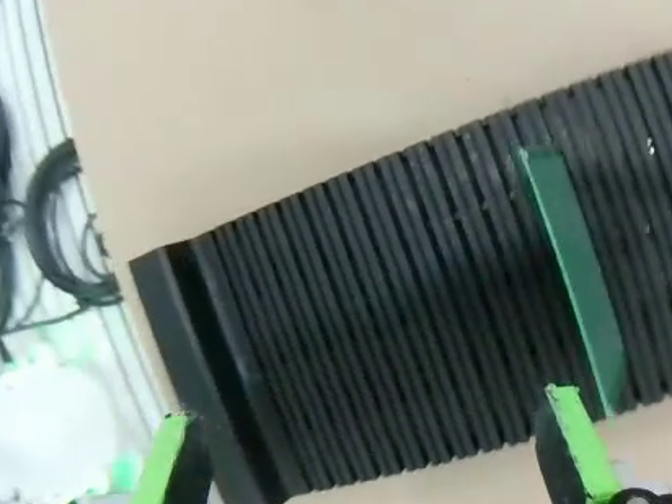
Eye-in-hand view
Estimate, in the real 3D scene, the distance from the point at (286, 444) to the point at (524, 433).
A) 7.5 cm
B) 55.5 cm
C) 14.6 cm
D) 28.5 cm

C) 14.6 cm

How far from the camera would you say the point at (524, 433) is?
A) 52.7 cm
B) 151.9 cm
C) 31.0 cm
D) 89.4 cm

C) 31.0 cm

The point at (57, 17) or the point at (160, 318), farther from camera?
A) the point at (160, 318)
B) the point at (57, 17)

B) the point at (57, 17)

